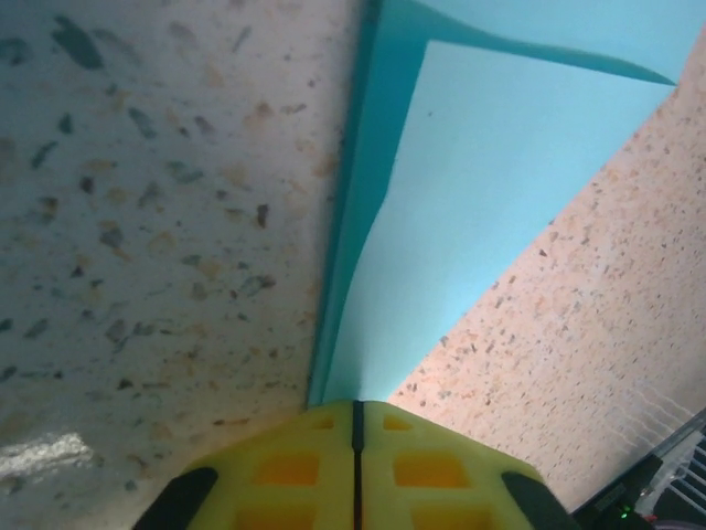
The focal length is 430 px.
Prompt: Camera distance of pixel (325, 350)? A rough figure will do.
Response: Around 9 centimetres.

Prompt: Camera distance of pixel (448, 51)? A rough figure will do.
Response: Around 7 centimetres.

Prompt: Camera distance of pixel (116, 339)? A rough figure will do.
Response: Around 6 centimetres.

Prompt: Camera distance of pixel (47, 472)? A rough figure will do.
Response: Around 6 centimetres.

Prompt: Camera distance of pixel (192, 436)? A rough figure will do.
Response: Around 8 centimetres.

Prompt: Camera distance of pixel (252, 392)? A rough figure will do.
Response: Around 8 centimetres.

